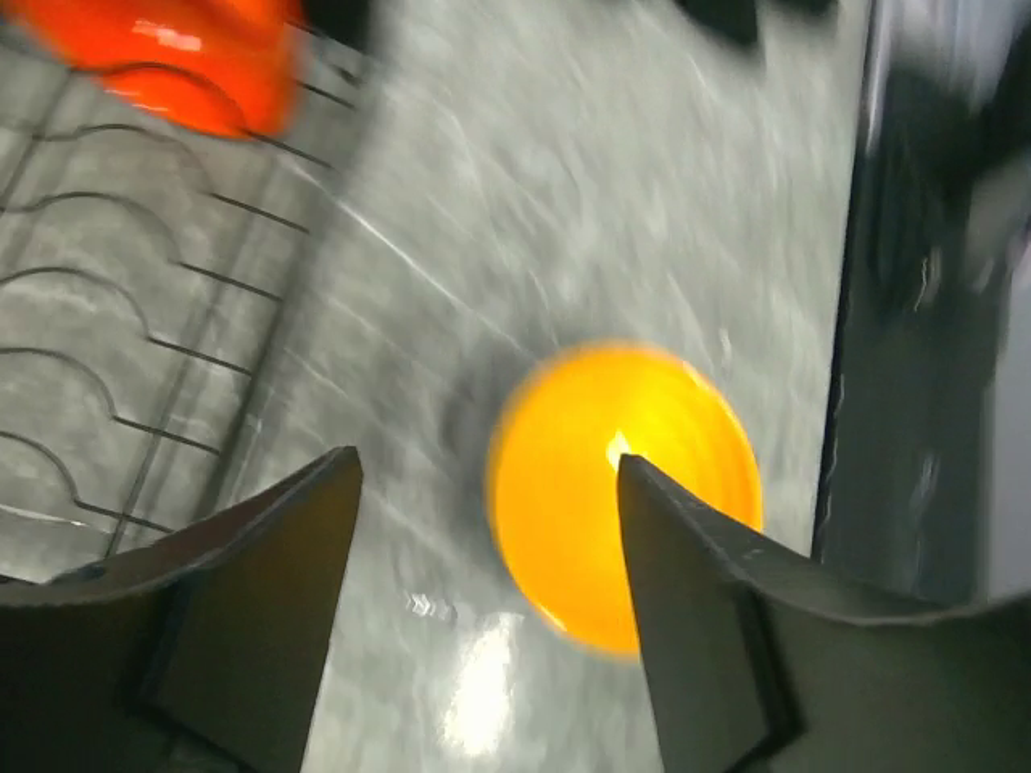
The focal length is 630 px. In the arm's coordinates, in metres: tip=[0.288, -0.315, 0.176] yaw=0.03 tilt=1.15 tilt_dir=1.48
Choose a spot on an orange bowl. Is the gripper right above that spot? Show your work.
Orange bowl: pixel (609, 401)
Going straight down, the gripper lands at: (412, 507)
Offset right in the image ≈ 0.083 m
Offset up in the image ≈ 0.048 m
Image right, in the arm's axes = (cos(yaw), sin(yaw)) = (cos(0.03), sin(0.03)) = (1.000, 0.030)
Image up, in the arm's axes = (-sin(yaw), cos(yaw)) = (-0.030, 1.000)
Move = offset right * image right + offset up * image up = 0.083 * (1.000, 0.030) + 0.048 * (-0.030, 1.000) = (0.082, 0.050) m
Goal = tip + move = (0.288, -0.315) + (0.082, 0.050) = (0.370, -0.265) m
Distance to move = sqrt(0.082^2 + 0.050^2) = 0.096 m
Lined up (within 0.02 m)? 0.096 >= 0.02, so no
